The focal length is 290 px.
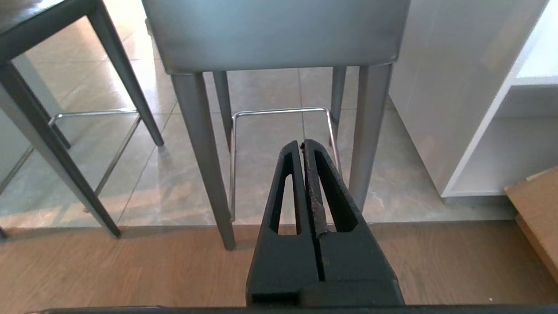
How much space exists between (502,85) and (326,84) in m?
0.949

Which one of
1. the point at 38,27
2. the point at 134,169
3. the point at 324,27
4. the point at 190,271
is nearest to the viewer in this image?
the point at 324,27

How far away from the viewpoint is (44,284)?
0.747 m

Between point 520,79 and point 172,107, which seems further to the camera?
point 172,107

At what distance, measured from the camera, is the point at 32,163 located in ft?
3.587

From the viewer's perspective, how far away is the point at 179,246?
0.815 metres

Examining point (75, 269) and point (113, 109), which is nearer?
point (75, 269)

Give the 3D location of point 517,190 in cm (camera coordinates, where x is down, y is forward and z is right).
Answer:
(8.4, 70.6, 60.0)

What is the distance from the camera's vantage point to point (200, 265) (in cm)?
77.0

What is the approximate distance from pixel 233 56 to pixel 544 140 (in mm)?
993

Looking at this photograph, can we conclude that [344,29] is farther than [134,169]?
No

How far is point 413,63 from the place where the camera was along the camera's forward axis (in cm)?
92.0

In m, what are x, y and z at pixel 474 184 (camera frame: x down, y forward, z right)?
(0.074, 0.765, 0.533)

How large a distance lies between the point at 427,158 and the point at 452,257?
0.280 meters

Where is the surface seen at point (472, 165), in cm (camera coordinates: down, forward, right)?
(2.4, 81.1, 55.8)

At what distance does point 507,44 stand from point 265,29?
458 millimetres

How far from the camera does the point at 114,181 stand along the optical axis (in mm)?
1009

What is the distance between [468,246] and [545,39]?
1.745 feet

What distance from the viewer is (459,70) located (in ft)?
2.202

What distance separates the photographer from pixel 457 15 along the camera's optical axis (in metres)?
0.670

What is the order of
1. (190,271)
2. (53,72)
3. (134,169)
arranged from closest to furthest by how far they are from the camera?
1. (190,271)
2. (134,169)
3. (53,72)

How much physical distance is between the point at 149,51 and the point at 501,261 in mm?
2032

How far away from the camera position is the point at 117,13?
2.438m
